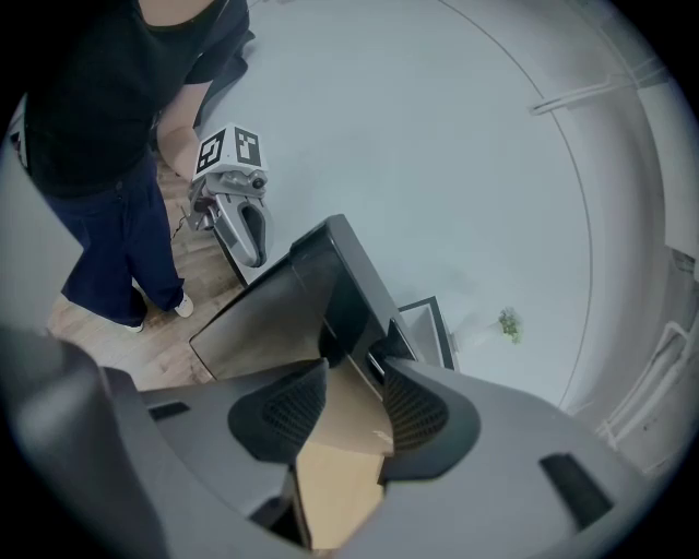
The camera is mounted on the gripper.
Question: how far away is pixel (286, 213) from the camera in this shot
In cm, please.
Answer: about 84.1 centimeters

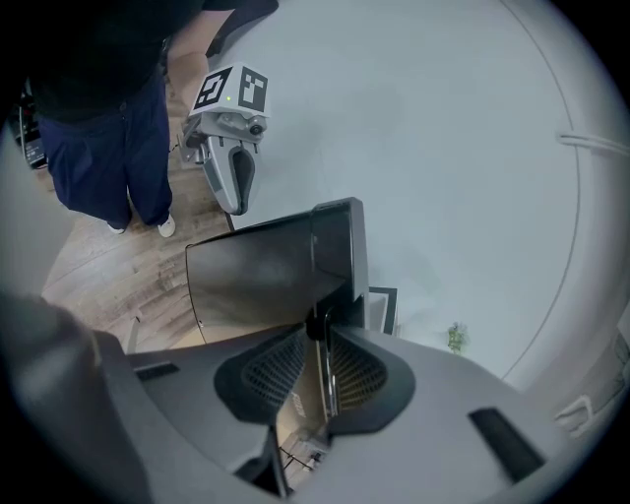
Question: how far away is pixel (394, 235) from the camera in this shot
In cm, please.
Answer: about 57.3 centimeters

